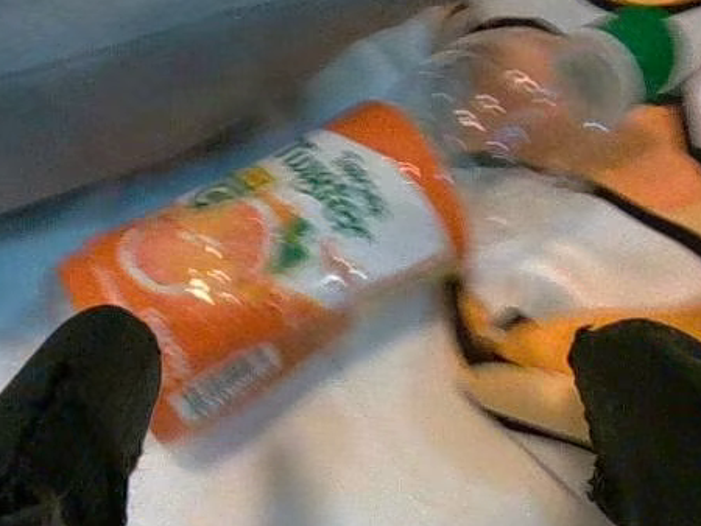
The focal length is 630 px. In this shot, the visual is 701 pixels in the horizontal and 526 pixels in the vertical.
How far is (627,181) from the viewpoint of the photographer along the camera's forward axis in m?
0.18

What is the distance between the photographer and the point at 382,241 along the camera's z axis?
0.14m

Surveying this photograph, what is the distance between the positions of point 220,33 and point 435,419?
10.4 cm

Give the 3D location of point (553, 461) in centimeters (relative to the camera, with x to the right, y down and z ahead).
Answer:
(4.8, 4.7, 15.0)

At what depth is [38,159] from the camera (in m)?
0.14

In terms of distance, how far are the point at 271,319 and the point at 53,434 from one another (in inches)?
2.94

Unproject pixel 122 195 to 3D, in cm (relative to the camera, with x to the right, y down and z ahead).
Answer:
(-7.2, -2.1, 19.6)

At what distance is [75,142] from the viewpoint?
0.466 feet

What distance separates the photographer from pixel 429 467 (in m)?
0.15

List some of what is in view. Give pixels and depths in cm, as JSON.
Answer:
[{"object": "plastic bottle", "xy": [320, 246], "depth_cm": 13.8}]

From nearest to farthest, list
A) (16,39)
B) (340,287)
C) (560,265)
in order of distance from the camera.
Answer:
(16,39) → (340,287) → (560,265)

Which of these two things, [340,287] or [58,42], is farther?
[340,287]

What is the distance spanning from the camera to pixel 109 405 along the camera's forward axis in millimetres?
77

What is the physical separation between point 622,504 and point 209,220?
0.10 meters

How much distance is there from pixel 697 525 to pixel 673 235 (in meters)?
0.12

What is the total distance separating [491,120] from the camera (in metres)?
0.17

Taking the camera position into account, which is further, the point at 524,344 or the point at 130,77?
the point at 524,344

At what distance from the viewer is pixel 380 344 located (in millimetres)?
172
